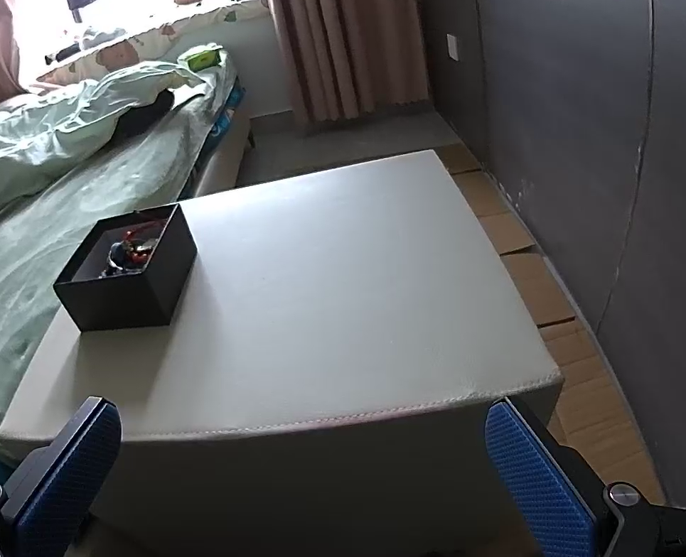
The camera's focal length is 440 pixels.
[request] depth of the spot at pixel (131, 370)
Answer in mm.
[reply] 316 millimetres.
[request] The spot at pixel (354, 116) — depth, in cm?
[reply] 176.9 centimetres.
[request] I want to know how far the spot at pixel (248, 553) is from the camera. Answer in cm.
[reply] 42.0 centimetres.
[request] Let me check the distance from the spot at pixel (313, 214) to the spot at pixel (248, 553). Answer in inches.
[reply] 15.3 inches.
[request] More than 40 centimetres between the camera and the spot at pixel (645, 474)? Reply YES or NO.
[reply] YES.
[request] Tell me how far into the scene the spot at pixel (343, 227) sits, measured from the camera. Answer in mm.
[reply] 426 millimetres.
